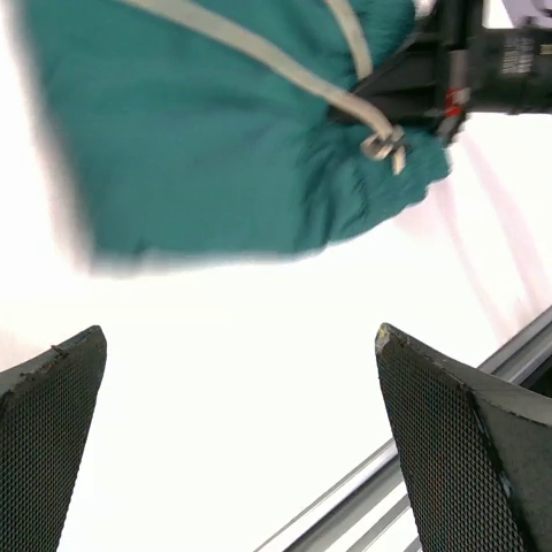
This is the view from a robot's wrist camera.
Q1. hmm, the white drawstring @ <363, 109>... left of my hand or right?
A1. right

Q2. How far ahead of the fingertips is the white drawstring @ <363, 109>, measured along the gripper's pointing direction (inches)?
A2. 8

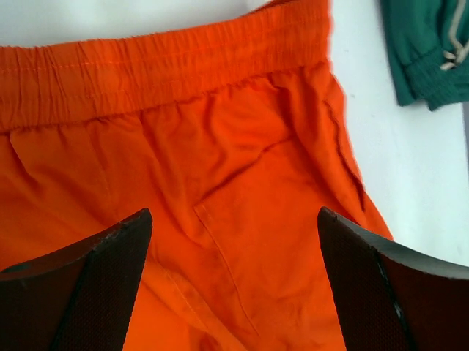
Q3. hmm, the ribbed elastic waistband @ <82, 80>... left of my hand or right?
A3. left

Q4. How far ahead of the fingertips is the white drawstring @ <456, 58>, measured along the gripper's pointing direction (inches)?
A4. 12

